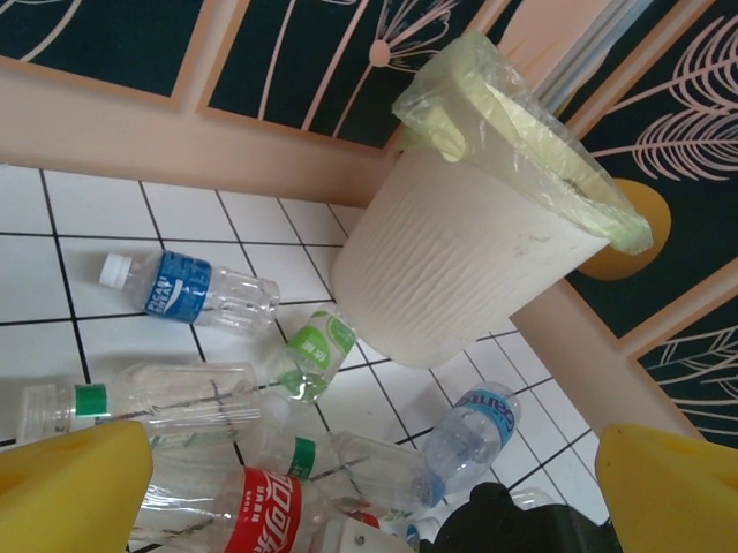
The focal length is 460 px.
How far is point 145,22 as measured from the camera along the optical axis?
17.01 inches

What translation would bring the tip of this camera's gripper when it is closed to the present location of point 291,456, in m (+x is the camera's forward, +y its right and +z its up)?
(0.280, -0.064, -0.112)

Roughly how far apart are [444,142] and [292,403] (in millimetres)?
296

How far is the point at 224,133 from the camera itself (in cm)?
57.4

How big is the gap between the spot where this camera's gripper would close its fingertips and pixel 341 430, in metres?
0.398

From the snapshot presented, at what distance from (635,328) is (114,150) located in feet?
2.676

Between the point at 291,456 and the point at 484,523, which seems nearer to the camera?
the point at 484,523

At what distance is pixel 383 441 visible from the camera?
46.0 cm

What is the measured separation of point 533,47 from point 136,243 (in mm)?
670

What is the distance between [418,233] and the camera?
49.9 cm

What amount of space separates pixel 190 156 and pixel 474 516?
52.8 cm

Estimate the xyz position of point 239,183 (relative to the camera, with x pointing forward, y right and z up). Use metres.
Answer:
(0.649, -0.182, 0.136)

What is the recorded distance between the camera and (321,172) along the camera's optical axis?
0.718 metres

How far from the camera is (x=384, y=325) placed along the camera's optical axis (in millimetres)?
559

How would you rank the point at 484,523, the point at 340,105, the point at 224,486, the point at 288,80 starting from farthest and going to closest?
1. the point at 340,105
2. the point at 288,80
3. the point at 224,486
4. the point at 484,523

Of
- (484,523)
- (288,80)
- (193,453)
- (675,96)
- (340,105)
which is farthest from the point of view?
(675,96)

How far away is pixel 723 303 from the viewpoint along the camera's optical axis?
2.231 feet

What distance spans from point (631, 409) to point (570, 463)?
20.0cm

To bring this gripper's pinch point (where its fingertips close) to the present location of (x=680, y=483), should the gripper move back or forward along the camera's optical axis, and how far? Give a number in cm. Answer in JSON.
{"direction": "back", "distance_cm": 2.4}

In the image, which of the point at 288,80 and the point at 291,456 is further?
the point at 288,80

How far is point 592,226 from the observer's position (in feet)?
1.392

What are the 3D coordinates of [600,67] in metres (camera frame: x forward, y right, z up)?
(0.785, 0.406, 0.368)

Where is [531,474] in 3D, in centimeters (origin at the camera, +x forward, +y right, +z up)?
(59.2, 21.5, -25.5)

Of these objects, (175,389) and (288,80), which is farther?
(288,80)

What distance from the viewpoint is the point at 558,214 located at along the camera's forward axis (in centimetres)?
41.2

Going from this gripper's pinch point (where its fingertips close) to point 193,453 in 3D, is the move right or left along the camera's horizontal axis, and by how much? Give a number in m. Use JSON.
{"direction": "left", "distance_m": 0.138}
